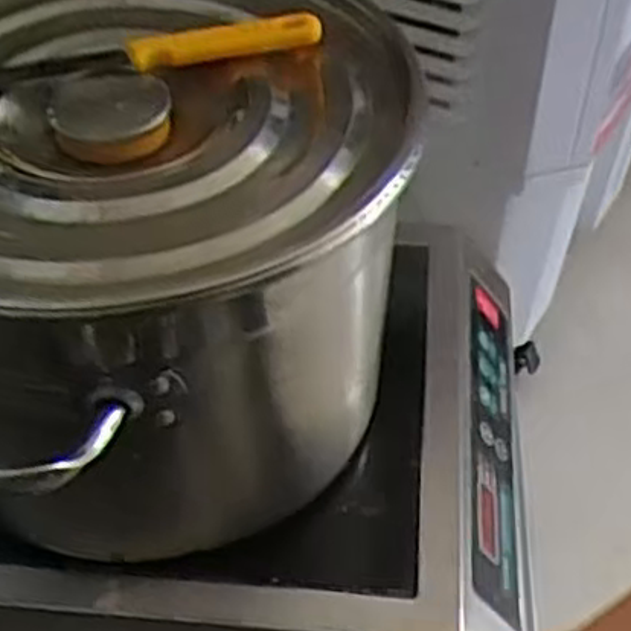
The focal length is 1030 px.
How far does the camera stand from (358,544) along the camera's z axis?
580mm

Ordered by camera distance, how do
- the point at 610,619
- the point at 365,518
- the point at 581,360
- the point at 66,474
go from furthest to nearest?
the point at 581,360, the point at 365,518, the point at 66,474, the point at 610,619

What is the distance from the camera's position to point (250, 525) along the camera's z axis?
61.7 cm

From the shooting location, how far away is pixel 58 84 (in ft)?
1.771

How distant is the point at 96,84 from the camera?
1.770ft

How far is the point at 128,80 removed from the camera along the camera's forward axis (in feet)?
1.770

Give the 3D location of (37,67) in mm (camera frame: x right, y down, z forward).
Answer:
(-146, -130, 548)

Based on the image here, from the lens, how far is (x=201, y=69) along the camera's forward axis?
54.8 centimetres

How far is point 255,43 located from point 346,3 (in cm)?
7.0

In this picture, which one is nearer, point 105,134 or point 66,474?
point 66,474

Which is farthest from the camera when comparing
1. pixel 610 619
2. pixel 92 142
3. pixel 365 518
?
pixel 365 518

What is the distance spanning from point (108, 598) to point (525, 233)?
0.750 m

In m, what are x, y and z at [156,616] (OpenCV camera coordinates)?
(-0.087, 0.165, 0.553)

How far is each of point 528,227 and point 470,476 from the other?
1.913 feet

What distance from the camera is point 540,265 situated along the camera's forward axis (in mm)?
1225

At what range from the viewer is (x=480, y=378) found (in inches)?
27.66

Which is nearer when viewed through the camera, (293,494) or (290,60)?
(290,60)

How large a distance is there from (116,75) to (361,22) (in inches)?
5.40

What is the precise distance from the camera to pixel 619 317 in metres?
1.399

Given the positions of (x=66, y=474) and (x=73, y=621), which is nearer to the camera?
(x=66, y=474)

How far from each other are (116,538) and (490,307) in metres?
0.340

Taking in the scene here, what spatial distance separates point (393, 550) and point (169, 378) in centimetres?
19.8

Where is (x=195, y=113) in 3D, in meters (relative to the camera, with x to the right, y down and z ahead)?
(-0.063, -0.105, 0.544)
